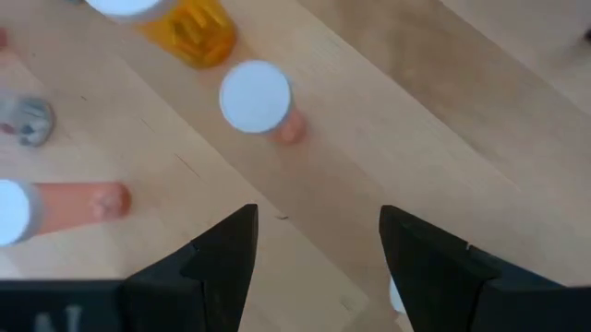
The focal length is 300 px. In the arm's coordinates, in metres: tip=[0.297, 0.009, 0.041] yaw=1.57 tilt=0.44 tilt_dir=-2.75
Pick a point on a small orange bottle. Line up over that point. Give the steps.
Small orange bottle: at (187, 26)
Spot straight below the gripper: (331, 205)
Offset right in the picture ~ -0.072 m
Offset up in the picture ~ 0.094 m
Picture right, in the arm's axes = (cos(yaw), sin(yaw)) = (cos(1.57), sin(1.57)) = (0.001, 1.000)
Picture up, in the arm's axes = (-sin(yaw), cos(yaw)) = (-1.000, 0.001)
Move = offset right * picture right + offset up * picture up = -0.072 * (0.001, 1.000) + 0.094 * (-1.000, 0.001) = (-0.094, -0.072) m
New position = tip + move = (0.297, 0.009) + (-0.094, -0.072) = (0.203, -0.063) m
Distance to move = sqrt((-0.094)**2 + (-0.072)**2) = 0.118 m
Lined up to begin with (within 0.02 m)? 0.118 >= 0.02, so no
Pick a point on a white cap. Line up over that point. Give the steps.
White cap: at (255, 91)
Spot straight below the gripper: (331, 205)
Offset right in the picture ~ -0.022 m
Offset up in the picture ~ 0.045 m
Picture right, in the arm's axes = (cos(yaw), sin(yaw)) = (cos(1.57), sin(1.57)) = (0.001, 1.000)
Picture up, in the arm's axes = (-sin(yaw), cos(yaw)) = (-1.000, 0.001)
Move = offset right * picture right + offset up * picture up = -0.022 * (0.001, 1.000) + 0.045 * (-1.000, 0.001) = (-0.045, -0.022) m
New position = tip + move = (0.297, 0.009) + (-0.045, -0.022) = (0.252, -0.013) m
Distance to move = sqrt((-0.045)**2 + (-0.022)**2) = 0.050 m
Lined up to begin with (within 0.02 m)? 0.050 >= 0.02, so no
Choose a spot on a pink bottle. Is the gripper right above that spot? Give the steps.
Pink bottle: at (43, 207)
Spot straight below the gripper: (331, 205)
Offset right in the picture ~ -0.115 m
Offset up in the picture ~ 0.002 m
Picture right, in the arm's axes = (cos(yaw), sin(yaw)) = (cos(1.57), sin(1.57)) = (0.001, 1.000)
Picture up, in the arm's axes = (-sin(yaw), cos(yaw)) = (-1.000, 0.001)
Move = offset right * picture right + offset up * picture up = -0.115 * (0.001, 1.000) + 0.002 * (-1.000, 0.001) = (-0.002, -0.115) m
New position = tip + move = (0.297, 0.009) + (-0.002, -0.115) = (0.295, -0.106) m
Distance to move = sqrt((-0.002)**2 + (-0.115)**2) = 0.115 m
Lined up (within 0.02 m)? 0.115 >= 0.02, so no
